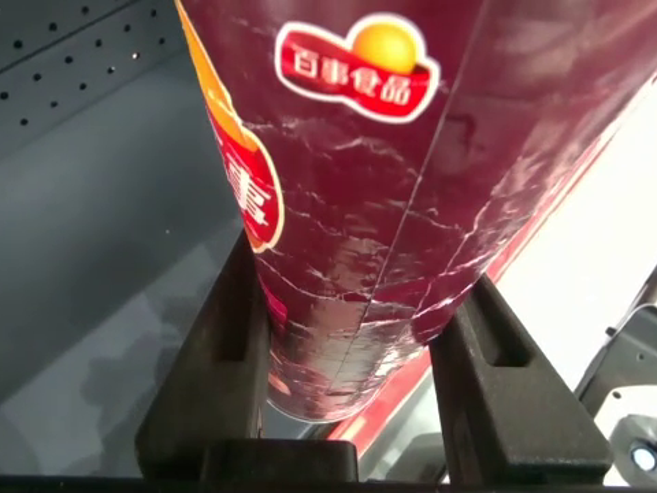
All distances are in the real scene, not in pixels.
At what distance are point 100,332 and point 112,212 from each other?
0.085 meters

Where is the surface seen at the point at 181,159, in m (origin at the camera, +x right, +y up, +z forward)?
(-0.110, 0.065, 0.333)

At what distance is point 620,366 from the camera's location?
0.443m

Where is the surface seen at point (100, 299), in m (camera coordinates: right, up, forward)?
(-0.143, -0.033, 0.276)

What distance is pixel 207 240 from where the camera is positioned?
303 mm

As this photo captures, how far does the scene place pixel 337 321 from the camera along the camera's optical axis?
73mm

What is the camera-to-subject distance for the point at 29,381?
24.9 centimetres

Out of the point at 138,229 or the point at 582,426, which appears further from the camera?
the point at 138,229

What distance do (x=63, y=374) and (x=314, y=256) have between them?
0.255 metres

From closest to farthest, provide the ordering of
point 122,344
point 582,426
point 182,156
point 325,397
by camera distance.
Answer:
1. point 582,426
2. point 325,397
3. point 122,344
4. point 182,156

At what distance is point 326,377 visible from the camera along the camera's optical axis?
0.316 ft

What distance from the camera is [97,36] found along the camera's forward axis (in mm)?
321

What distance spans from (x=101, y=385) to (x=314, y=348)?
0.219m

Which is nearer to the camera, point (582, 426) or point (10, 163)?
point (582, 426)

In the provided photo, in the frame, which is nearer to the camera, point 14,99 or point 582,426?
point 582,426

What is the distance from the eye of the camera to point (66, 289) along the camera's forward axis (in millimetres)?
277

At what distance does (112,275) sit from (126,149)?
0.104 meters

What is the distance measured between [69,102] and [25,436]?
23.5 cm

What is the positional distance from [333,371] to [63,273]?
0.255 m

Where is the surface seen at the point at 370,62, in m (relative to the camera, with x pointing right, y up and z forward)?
(0.003, 0.015, 0.038)

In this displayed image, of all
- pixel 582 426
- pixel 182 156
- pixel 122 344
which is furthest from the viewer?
pixel 182 156

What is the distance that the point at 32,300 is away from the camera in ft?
0.890

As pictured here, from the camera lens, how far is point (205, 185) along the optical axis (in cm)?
32.4
